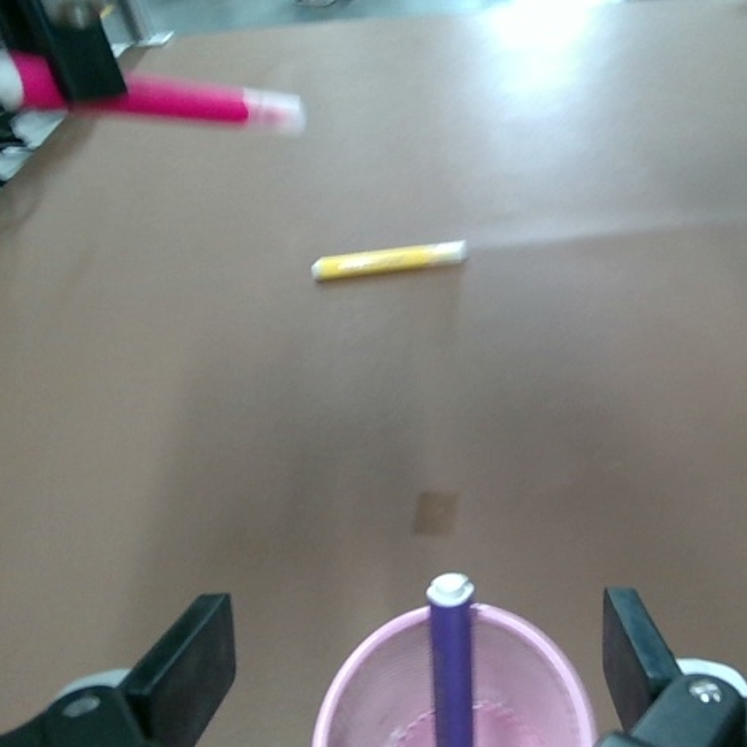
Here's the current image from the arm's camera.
[INFO] gripper tip distance to the holder at (375,709): 89 mm.
[INFO] the yellow pen at (391,262) side-to-side offset from the fingertips: 52 mm left.
[INFO] forward gap from the jaw tips along the approach axis to the yellow pen at (391,262): 407 mm.
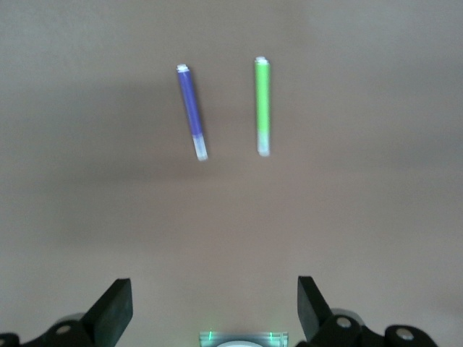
[INFO] gripper tip distance to the green pen at (262,107): 281 mm.
[INFO] the purple-blue pen at (191,111) side-to-side offset from the fingertips: 50 mm left.
[INFO] forward gap from the jaw tips along the approach axis to the purple-blue pen at (191,111): 243 mm.
